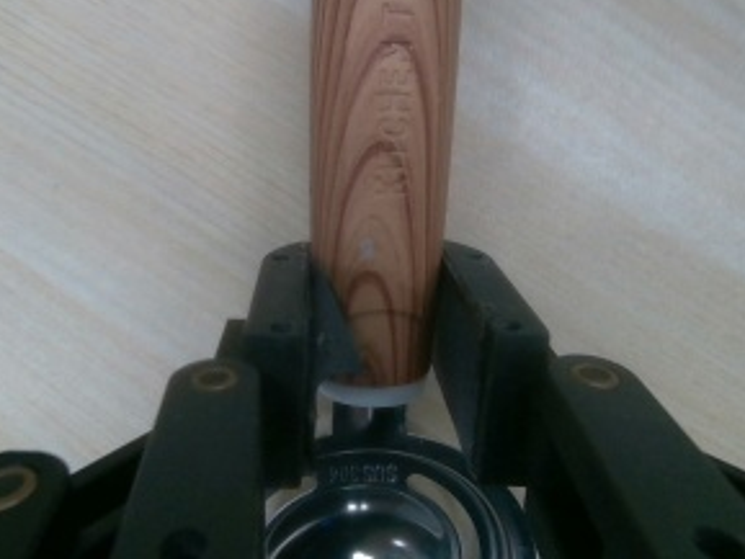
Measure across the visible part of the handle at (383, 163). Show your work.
Real span ≈ 2.1 cm
Edge pixels: (314, 161), (448, 166)
Apparent span = √((448 − 314)² + (166 − 161)²) = 134 px
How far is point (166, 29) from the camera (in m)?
0.123
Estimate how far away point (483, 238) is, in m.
0.121
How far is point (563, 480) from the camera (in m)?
0.066
